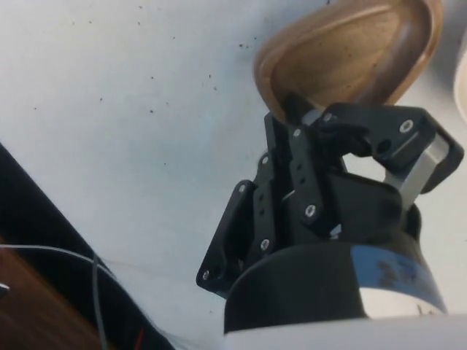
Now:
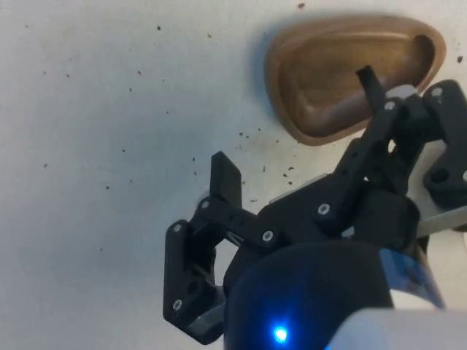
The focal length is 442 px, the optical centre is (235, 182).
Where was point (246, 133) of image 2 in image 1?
[247, 44]
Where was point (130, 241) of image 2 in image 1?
[184, 155]
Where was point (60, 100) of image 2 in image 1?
[92, 43]
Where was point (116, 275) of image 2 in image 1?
[183, 184]
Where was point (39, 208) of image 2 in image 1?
[109, 135]
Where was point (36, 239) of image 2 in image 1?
[115, 160]
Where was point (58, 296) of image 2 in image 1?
[147, 204]
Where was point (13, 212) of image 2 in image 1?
[92, 140]
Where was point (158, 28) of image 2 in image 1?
out of view
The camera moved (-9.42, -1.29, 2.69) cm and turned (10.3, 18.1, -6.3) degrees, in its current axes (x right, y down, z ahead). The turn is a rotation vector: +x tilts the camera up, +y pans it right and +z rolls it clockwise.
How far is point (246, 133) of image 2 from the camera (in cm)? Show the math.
Same point in image 1: (247, 44)
Lens distortion: small
With the camera's turn undone = (247, 44) rotated by (-10.3, -18.1, 6.3) degrees = (117, 119)
Shift in x = 117 - 246 = -129 px
Pixels from centre = 117 - 235 = -118 px
Depth = (focal length * move right - pixels from centre * move ahead) / shift = (442 * (-9.42) - (-118) * 2.69) / (-129) = (-4163.64 - (-317.42)) / (-129) = -3846.22 / (-129) = 29.8 cm
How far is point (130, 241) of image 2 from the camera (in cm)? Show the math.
Same point in image 1: (184, 155)
Lens distortion: small
With the camera's turn undone = (184, 155) rotated by (-10.3, -18.1, 6.3) degrees = (30, 222)
Shift in x = 30 - 130 = -100 px
Pixels from centre = 30 - 235 = -205 px
Depth = (focal length * move right - pixels from centre * move ahead) / shift = (442 * (-9.42) - (-205) * 2.69) / (-100) = (-4163.64 - (-551.45)) / (-100) = -3612.19 / (-100) = 36.1 cm
